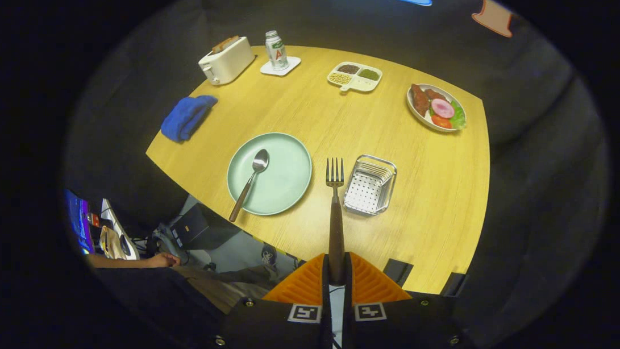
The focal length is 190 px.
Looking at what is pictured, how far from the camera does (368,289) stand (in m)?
0.082

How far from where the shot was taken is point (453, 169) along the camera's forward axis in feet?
1.200

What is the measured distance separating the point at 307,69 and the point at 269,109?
0.792 feet

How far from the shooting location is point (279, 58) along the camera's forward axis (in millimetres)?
528

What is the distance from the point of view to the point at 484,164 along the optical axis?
13.83 inches

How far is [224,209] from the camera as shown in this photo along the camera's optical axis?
42.4cm

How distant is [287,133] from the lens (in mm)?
473

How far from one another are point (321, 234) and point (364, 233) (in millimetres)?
90

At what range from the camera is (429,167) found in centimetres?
37.9

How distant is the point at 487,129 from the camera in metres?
0.387

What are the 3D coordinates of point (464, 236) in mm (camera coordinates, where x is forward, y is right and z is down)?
(300, 356, 164)

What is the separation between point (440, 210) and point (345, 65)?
0.597 meters

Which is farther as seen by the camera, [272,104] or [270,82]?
[270,82]

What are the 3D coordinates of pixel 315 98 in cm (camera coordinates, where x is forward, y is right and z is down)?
(50.9, 0.9, -25.9)

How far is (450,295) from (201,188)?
0.711 meters

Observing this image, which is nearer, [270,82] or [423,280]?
[423,280]

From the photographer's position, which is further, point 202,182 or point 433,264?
point 202,182
